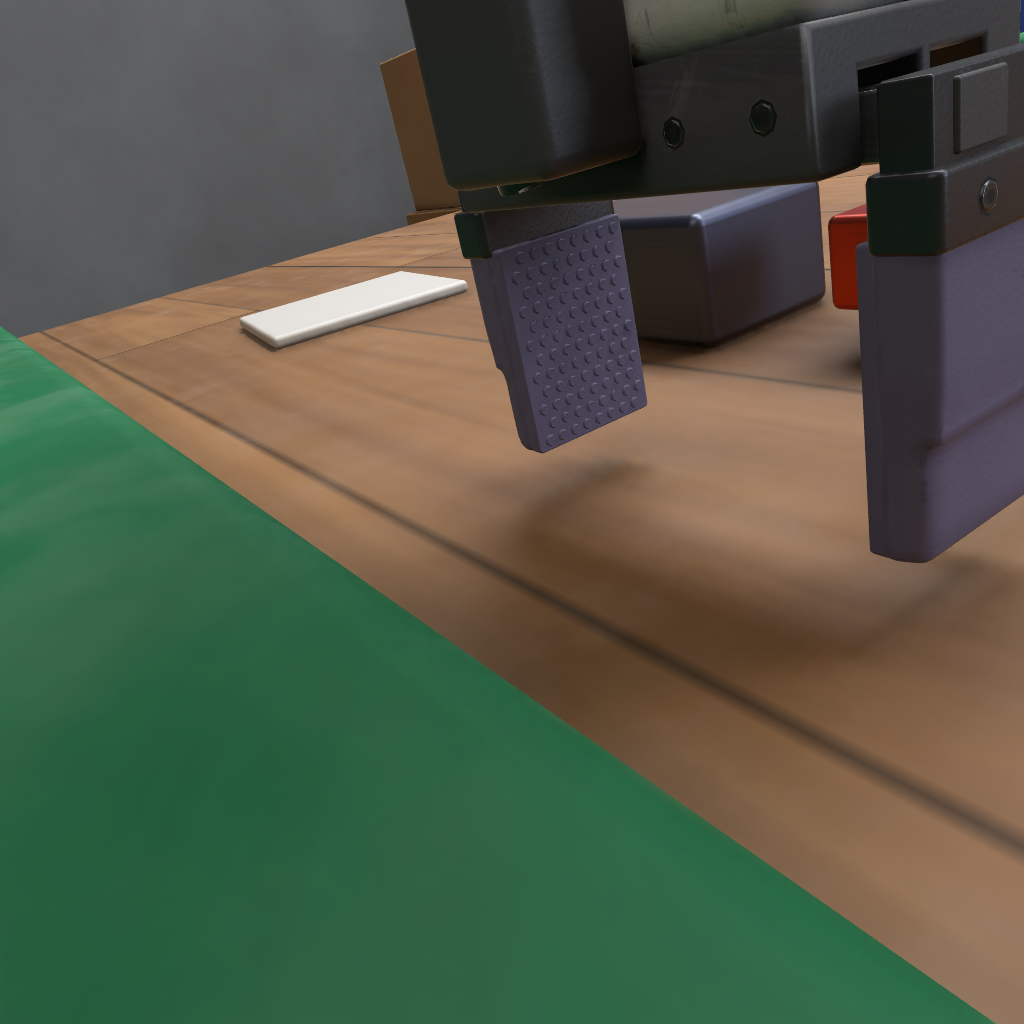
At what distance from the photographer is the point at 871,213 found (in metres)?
0.12

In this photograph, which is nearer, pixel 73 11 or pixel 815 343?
pixel 815 343

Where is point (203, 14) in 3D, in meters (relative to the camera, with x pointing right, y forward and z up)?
(-1.063, 2.971, 1.714)

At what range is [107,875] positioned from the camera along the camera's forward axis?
0.07 metres

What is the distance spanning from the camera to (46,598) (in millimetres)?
127

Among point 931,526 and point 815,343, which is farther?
point 815,343

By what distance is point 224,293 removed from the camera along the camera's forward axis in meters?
0.86

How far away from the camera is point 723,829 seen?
11.9cm

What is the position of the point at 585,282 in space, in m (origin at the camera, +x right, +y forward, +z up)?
(0.019, 0.218, 0.058)

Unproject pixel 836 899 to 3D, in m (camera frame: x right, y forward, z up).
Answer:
(0.040, 0.105, -0.047)

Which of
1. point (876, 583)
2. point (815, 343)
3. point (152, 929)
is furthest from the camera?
point (815, 343)

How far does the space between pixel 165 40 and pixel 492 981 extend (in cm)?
350.4

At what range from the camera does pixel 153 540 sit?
13.9cm

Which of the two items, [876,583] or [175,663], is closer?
[175,663]

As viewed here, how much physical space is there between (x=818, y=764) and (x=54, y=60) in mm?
3386

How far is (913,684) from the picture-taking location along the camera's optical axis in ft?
0.45

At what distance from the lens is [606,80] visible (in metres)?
0.13

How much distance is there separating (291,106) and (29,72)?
2.815 feet

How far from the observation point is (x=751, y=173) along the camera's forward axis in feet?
0.42

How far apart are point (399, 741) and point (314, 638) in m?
0.03

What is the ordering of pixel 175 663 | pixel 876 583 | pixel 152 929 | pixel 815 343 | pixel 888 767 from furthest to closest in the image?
1. pixel 815 343
2. pixel 876 583
3. pixel 888 767
4. pixel 175 663
5. pixel 152 929

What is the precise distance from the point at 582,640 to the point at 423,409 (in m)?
0.19

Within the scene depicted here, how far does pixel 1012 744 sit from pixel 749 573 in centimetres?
6.3
